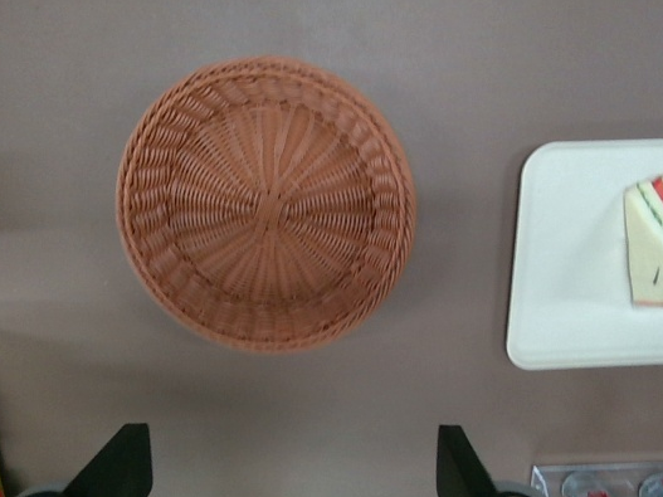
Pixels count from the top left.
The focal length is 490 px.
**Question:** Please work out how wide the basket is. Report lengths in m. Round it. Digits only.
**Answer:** 0.29

